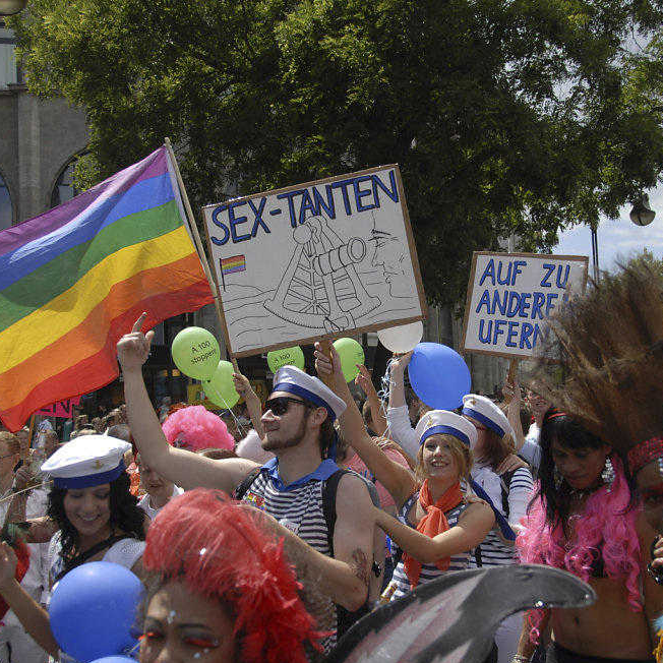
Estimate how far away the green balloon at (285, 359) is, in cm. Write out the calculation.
Edge pixels: (267, 363), (304, 356)
Physical size ≈ 41.9 cm
Apparent size = √((304 − 267)² + (363 − 356)²) = 38 px
Focal length ≈ 870 px
Depth = focal length × physical size ÷ apparent size = 870 × 41.9 ÷ 38 = 959.3 cm
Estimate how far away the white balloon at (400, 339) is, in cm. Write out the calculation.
Edge pixels: (379, 341), (423, 330)
Physical size ≈ 37.7 cm
Apparent size = √((423 − 379)² + (341 − 330)²) = 45 px
Depth = focal length × physical size ÷ apparent size = 870 × 37.7 ÷ 45 = 728.9 cm
